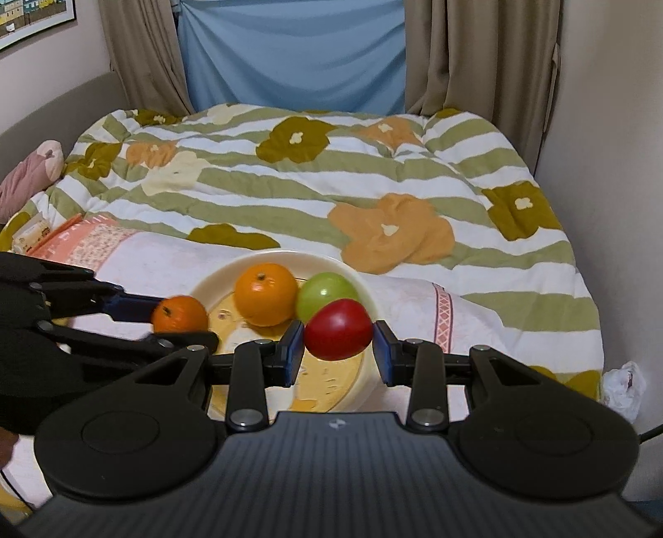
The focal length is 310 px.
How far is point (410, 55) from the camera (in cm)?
98.9
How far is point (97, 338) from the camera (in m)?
0.10
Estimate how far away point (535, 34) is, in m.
0.76
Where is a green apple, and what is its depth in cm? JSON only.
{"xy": [323, 288], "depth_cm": 25.9}
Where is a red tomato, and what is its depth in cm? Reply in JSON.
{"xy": [339, 331], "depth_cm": 13.3}
